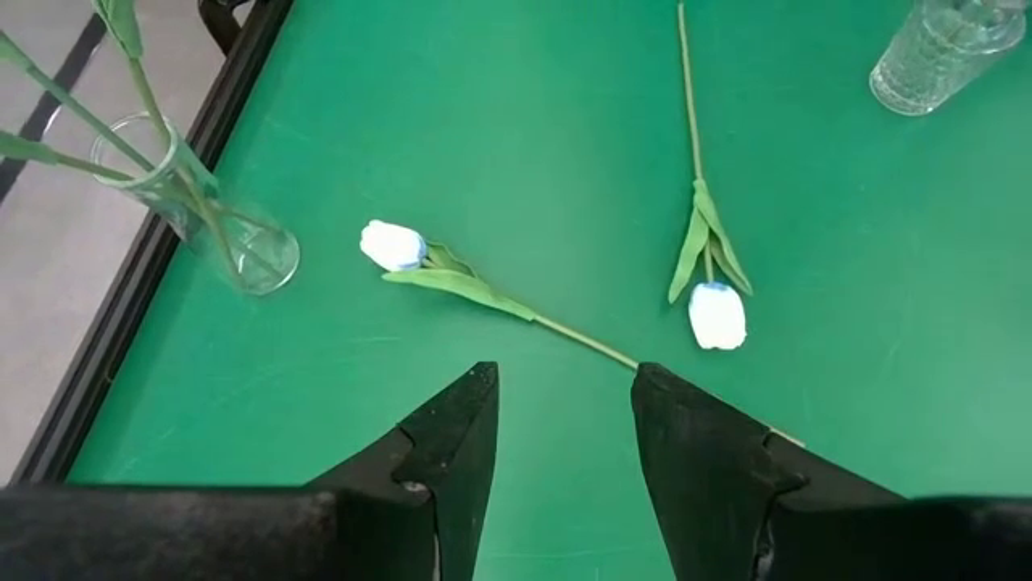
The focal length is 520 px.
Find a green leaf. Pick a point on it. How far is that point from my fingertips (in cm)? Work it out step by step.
Where the fingertips would meet: pixel (569, 387), depth ≈ 11.0 cm
Green leaf: pixel (697, 236), depth ≈ 40.2 cm
Ahead = object depth − fingertip depth = 40.2 − 11.0 = 29.2 cm
Right of the fingertips ≈ 12.6 cm
Down from the fingertips ≈ -6.5 cm
Distance = √(ahead² + right² + down²) = √(29.2² + 12.6² + (-6.5)²) = 32.5 cm
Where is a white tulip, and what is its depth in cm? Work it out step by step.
Location: (715, 305)
Opposite edges: (717, 283), (717, 347)
Span in pixels = 347 − 283 = 64 px
Real span ≈ 4.6 cm
Distance = focal length × real span / span in pixels = 520 × 4.6 / 64 = 37.4 cm
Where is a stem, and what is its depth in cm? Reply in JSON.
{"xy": [545, 321], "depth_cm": 38.5}
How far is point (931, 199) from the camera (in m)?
0.423
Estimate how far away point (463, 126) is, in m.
0.459
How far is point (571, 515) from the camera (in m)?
0.343
